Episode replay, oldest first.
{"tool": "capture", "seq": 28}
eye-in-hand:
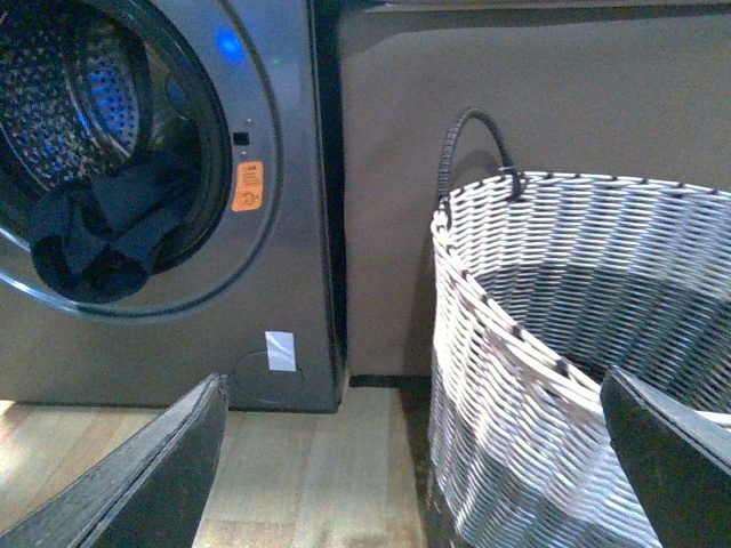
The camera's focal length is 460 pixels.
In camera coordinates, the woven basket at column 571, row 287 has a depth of 23.9 in.
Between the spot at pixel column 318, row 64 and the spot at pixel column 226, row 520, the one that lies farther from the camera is the spot at pixel column 226, row 520.
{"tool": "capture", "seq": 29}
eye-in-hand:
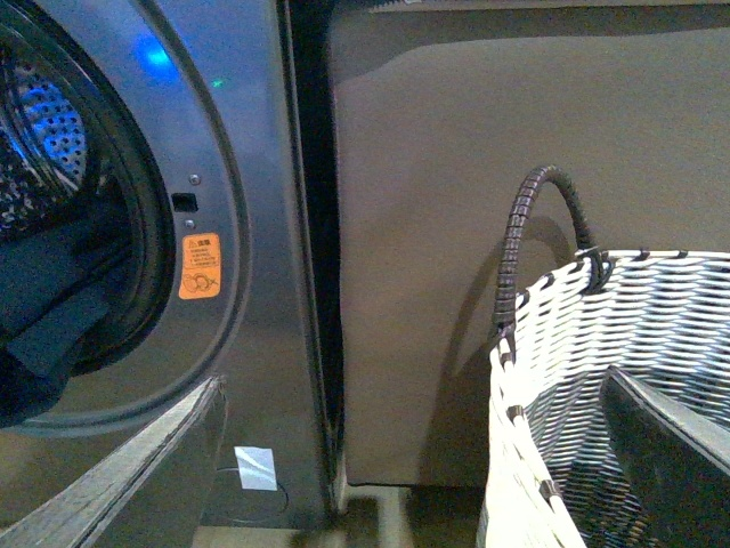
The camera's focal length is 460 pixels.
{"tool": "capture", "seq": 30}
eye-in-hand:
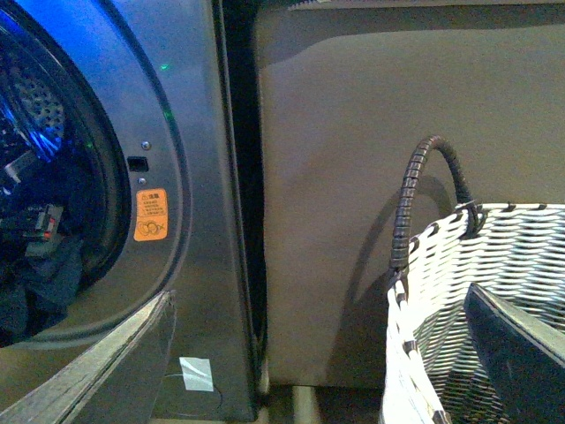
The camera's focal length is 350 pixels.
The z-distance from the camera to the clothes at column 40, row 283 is 14.9 in.
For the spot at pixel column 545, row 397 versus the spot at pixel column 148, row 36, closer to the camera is the spot at pixel column 545, row 397.
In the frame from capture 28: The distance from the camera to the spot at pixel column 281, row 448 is 28.3 in.
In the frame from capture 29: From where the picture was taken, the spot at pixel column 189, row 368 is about 16.1 in away.
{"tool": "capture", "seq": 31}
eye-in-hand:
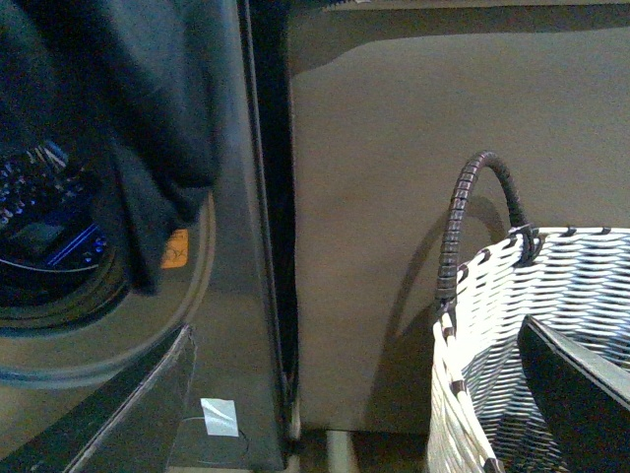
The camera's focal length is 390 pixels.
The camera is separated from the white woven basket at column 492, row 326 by 12.2 in.
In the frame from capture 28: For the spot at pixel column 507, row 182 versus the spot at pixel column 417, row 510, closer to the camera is the spot at pixel column 507, row 182.
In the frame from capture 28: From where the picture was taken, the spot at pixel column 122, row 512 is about 2.6 in away.
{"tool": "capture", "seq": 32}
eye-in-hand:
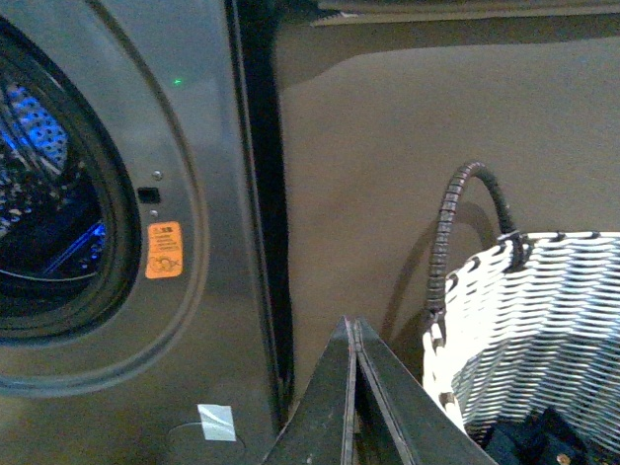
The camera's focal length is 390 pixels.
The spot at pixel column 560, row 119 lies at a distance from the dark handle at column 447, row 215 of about 5.6 in.
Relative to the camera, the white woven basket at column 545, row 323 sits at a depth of 13.1 in.
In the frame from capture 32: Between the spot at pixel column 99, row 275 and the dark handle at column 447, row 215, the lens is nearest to the dark handle at column 447, row 215.
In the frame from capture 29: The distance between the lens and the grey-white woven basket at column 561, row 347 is 12.6 in.
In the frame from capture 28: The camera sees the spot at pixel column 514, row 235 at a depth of 22.3 in.
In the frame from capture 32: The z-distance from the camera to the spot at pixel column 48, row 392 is 17.8 in.
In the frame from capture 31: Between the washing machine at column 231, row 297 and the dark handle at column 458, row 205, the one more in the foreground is the dark handle.
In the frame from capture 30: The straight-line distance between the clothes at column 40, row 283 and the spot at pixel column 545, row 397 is 17.4 in.
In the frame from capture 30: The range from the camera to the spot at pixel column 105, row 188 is 12.9 in.
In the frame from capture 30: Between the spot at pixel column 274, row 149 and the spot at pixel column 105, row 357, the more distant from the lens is the spot at pixel column 274, row 149.
